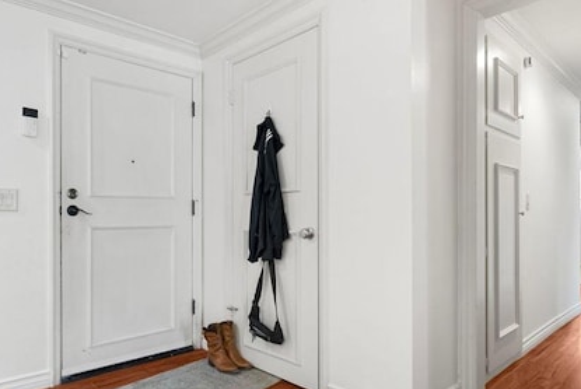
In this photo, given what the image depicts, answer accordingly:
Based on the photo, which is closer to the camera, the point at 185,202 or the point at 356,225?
the point at 356,225

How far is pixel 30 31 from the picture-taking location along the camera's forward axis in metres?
2.34

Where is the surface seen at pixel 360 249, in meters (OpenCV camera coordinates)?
(0.34, 0.28, 2.10)

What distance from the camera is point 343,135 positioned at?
7.16ft

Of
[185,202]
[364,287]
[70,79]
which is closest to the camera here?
[364,287]

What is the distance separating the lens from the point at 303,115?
95.8 inches

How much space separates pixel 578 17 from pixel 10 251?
3810 mm

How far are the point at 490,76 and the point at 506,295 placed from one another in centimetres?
134

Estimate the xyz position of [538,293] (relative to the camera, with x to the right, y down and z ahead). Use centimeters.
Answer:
(189, 76, 332)

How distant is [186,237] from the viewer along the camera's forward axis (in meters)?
3.06

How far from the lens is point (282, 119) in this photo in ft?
8.43

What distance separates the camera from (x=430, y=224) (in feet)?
6.67

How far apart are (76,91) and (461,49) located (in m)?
2.21

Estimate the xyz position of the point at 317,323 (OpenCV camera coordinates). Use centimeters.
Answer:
(14, 73, 234)

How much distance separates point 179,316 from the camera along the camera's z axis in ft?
9.76

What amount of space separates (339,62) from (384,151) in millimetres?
555

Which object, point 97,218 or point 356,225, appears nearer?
point 356,225

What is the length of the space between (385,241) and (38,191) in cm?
195

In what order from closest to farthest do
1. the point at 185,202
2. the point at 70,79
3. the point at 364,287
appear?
the point at 364,287 < the point at 70,79 < the point at 185,202

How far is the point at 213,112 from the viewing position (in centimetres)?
306

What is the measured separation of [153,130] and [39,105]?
0.72 meters

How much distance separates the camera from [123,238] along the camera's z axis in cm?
270

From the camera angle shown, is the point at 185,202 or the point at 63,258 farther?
the point at 185,202
